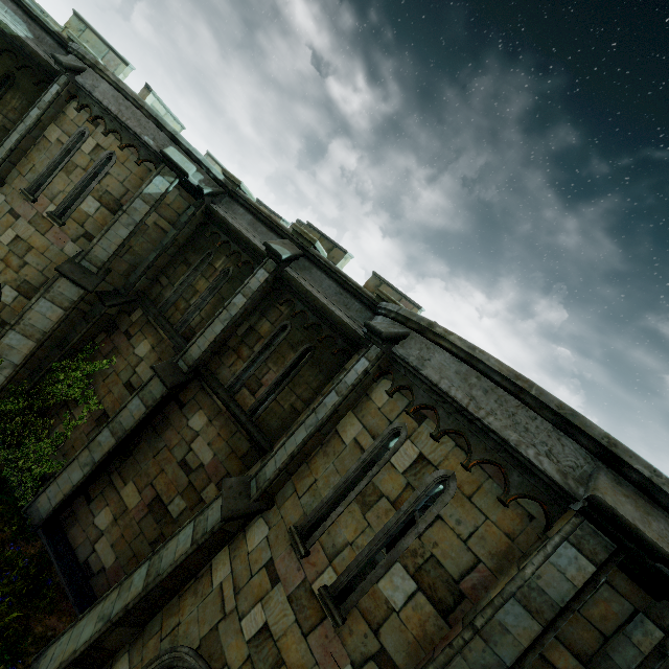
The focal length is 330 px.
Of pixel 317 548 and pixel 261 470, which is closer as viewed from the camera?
pixel 317 548

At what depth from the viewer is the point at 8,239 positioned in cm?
962

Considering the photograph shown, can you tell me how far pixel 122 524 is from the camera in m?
8.69

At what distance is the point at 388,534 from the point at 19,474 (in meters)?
10.7

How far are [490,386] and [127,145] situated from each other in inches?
446

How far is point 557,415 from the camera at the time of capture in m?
4.17

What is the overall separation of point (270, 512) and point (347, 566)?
198 centimetres

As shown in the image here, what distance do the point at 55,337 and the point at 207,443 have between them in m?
6.03

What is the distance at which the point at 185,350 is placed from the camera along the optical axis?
9.30m

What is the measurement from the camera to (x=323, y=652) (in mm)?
4641

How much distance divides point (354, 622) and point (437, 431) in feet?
9.36

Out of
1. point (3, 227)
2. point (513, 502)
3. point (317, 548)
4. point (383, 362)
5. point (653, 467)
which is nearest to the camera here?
point (653, 467)

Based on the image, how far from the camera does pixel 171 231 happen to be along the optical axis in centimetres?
1052

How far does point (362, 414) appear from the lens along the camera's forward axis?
6172 mm

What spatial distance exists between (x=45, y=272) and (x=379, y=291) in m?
9.76

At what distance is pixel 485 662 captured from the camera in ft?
12.5

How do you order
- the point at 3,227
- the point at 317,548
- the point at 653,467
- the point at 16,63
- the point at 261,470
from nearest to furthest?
the point at 653,467
the point at 317,548
the point at 261,470
the point at 3,227
the point at 16,63

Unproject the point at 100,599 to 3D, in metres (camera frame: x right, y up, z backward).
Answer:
(-4.75, -5.39, -6.80)

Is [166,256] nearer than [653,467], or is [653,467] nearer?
[653,467]

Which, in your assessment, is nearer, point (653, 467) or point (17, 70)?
point (653, 467)

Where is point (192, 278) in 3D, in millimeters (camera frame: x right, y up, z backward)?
(-4390, 1733, -10367)

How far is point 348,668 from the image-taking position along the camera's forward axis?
4.48 metres

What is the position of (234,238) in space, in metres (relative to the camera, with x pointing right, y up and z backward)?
(-3.01, 2.88, -10.09)
